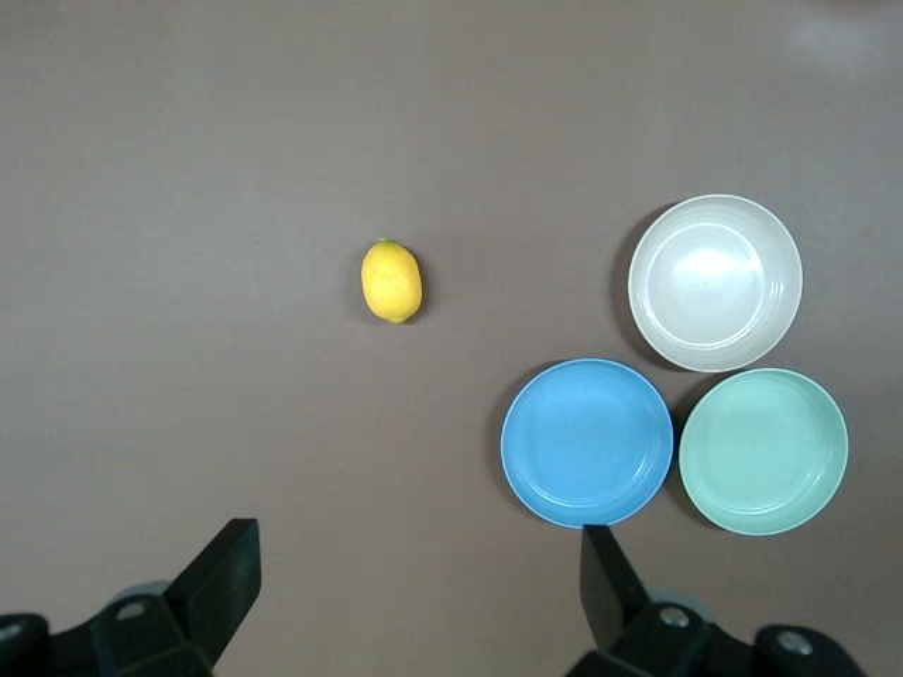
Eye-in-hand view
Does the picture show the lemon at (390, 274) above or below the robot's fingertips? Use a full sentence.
The lemon at (390, 274) appears above the robot's fingertips in the picture.
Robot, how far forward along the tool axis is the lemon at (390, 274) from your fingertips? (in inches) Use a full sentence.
The forward offset of the lemon at (390, 274) from the gripper's fingertips along the tool axis is 15.7 in.
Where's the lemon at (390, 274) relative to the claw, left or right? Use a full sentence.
The lateral correction needed for the lemon at (390, 274) is to the left.
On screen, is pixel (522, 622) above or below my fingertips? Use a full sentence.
Pixel (522, 622) appears below the fingertips in the frame.
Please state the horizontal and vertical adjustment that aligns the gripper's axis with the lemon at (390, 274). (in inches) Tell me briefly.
You'd move 2.2 in left and 3.9 in up.
